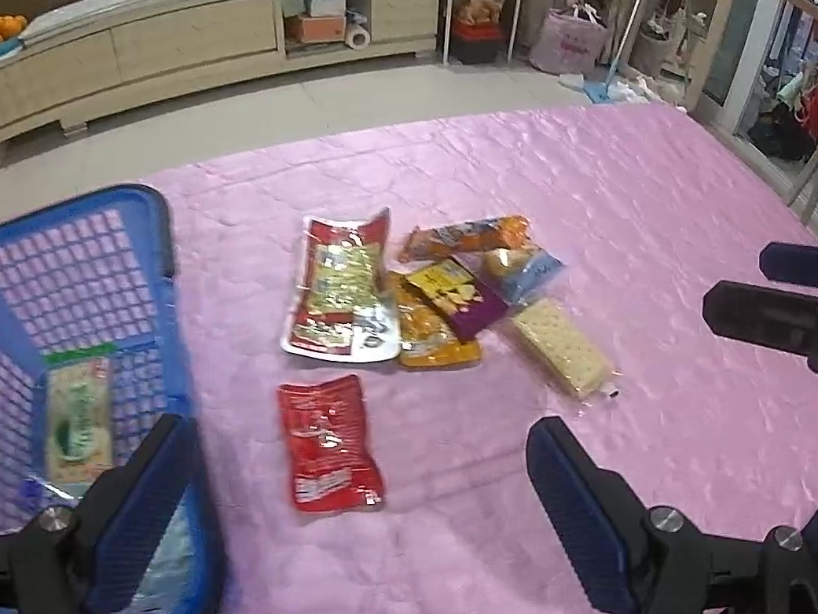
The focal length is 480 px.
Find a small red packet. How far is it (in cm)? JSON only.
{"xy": [326, 443], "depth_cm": 29.0}
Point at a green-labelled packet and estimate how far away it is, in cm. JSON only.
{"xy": [78, 417], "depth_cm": 28.4}
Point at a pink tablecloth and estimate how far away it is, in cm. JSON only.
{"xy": [626, 198], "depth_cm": 46.1}
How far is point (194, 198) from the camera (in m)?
0.46
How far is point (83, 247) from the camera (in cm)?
28.1
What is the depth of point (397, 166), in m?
0.49
